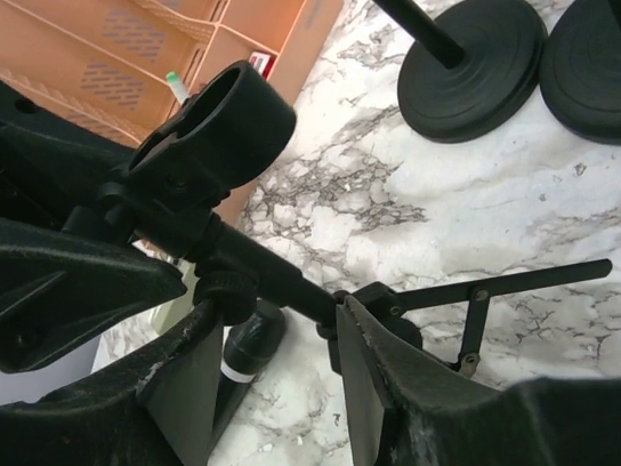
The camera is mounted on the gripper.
- Check the photo: how much farther is the surface at (491, 197) than the surface at (586, 215) (centimeters)? A rough figure will do. Don't use digits.
- four centimetres
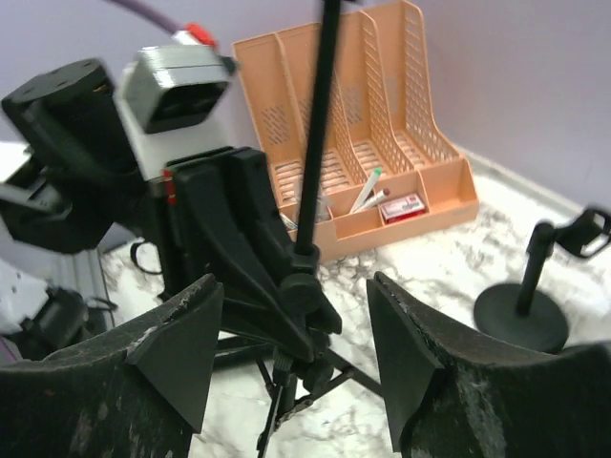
- Check the photo: how much farther is the surface at (577, 274) than the surface at (82, 436) (centimeters)? A rough figure will do. Don't use digits.
- forty-seven centimetres
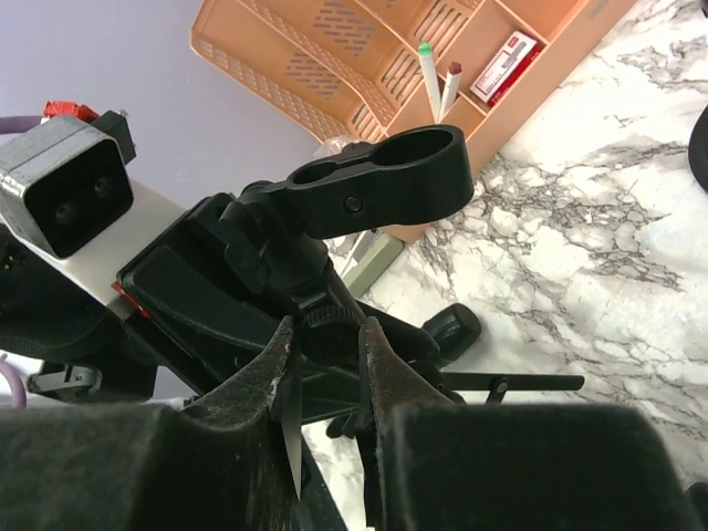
- Check the photo: how much farther is the surface at (35, 34) than the surface at (291, 474) (centimeters)? A rough figure will do. Don't use digits.
- forty-seven centimetres
